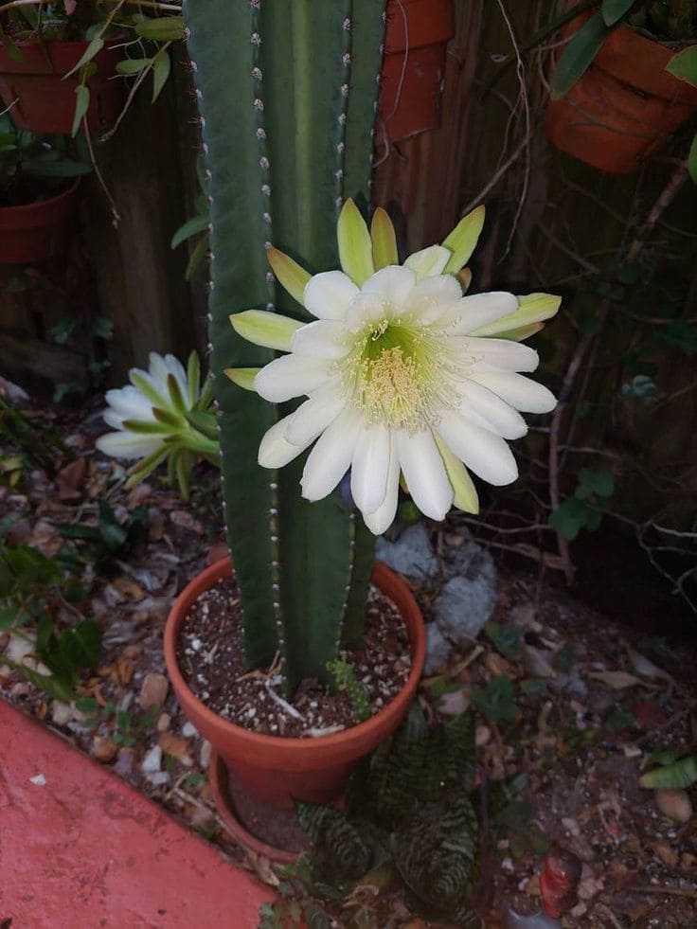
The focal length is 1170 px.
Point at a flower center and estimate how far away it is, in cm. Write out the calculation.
Pixel: (400, 375)
Opposite edges: (370, 324), (428, 423)
Size in the image = √((428 − 370)² + (423 − 324)²) = 115 px
Real size ≈ 6.0 cm
Distance from the camera = focal length × real size ÷ size in the image = 1170 × 6.0 ÷ 115 = 61.0 cm
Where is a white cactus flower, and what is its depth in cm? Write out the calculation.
Pixel: (398, 371)
Opposite edges: (270, 258), (517, 473)
Size in the image = √((517 − 270)² + (473 − 258)²) = 327 px
Real size ≈ 17.1 cm
Distance from the camera = focal length × real size ÷ size in the image = 1170 × 17.1 ÷ 327 = 61.2 cm
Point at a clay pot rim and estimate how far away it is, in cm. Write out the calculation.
Pixel: (281, 740)
Opposite edges: (164, 645), (414, 692)
Size in the image = √((414 − 164)² + (692 − 645)²) = 254 px
Real size ≈ 17.7 cm
Distance from the camera = focal length × real size ÷ size in the image = 1170 × 17.7 ÷ 254 = 81.5 cm
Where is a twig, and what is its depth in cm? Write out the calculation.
Pixel: (99, 175)
Opposite edges: (82, 117), (116, 226)
Size in the image = √((116 − 82)² + (226 − 117)²) = 114 px
Real size ≈ 8.5 cm
Distance from the camera = focal length × real size ÷ size in the image = 1170 × 8.5 ÷ 114 = 87.2 cm
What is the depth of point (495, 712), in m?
0.930
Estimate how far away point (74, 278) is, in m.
1.115
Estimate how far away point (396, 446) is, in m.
0.626
